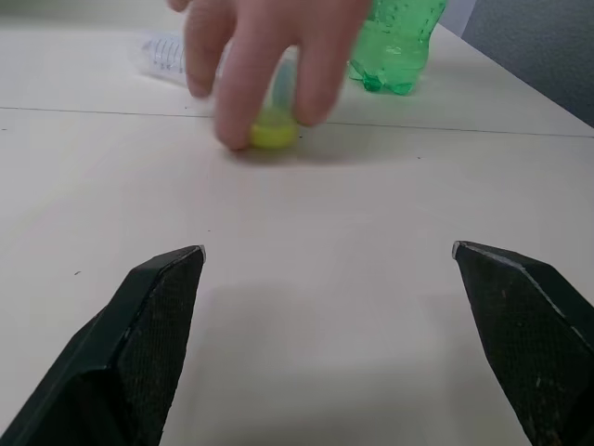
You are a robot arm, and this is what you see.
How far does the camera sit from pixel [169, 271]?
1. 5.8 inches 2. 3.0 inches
2
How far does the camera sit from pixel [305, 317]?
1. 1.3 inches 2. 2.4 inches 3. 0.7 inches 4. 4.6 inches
4
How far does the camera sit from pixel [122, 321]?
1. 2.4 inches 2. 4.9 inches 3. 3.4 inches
1
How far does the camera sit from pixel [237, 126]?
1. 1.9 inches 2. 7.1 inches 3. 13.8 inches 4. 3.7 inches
2
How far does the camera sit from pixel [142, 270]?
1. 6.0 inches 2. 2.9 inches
2
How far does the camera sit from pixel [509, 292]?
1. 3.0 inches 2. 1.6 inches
1
